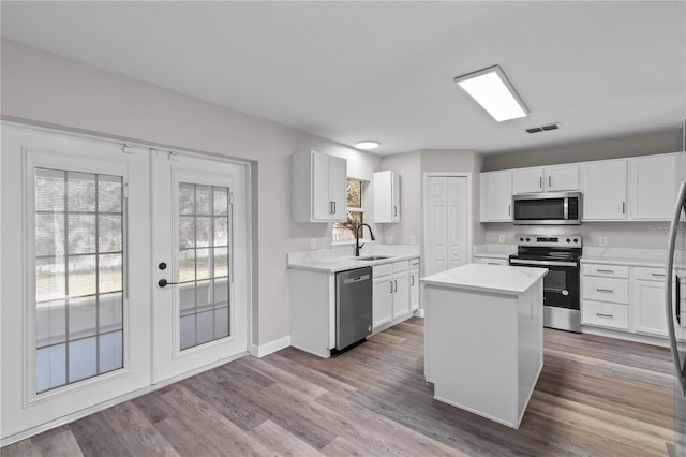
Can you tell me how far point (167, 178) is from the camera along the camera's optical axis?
9.39ft

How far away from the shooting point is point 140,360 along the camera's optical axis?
2.71 m

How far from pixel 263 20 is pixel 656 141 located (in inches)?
190

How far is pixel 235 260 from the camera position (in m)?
3.39

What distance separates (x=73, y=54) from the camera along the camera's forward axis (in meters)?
2.17

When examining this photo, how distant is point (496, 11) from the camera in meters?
1.77

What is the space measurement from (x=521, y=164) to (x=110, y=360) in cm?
553

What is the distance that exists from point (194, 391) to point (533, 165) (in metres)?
5.13

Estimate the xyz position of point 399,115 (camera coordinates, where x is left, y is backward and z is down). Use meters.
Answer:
(-0.58, -3.41, -1.16)

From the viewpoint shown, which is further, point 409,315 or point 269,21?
point 409,315

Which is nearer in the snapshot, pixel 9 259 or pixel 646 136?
pixel 9 259

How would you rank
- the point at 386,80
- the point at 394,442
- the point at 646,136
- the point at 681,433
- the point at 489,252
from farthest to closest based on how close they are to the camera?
1. the point at 489,252
2. the point at 646,136
3. the point at 386,80
4. the point at 394,442
5. the point at 681,433

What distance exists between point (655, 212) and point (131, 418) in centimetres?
557

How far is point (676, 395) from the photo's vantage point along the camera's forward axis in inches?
61.2

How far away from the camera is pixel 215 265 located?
325 cm

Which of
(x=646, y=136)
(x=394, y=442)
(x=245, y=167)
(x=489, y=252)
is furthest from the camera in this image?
(x=489, y=252)

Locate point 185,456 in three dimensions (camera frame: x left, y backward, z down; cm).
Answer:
(92, -196, 134)

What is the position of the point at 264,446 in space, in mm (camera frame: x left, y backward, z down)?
(482, -2041, 1336)

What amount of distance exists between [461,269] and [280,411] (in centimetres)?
192

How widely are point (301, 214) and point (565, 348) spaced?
10.6 ft

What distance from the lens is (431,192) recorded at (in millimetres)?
4961

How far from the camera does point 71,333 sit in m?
2.36

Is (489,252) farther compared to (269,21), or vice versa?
(489,252)
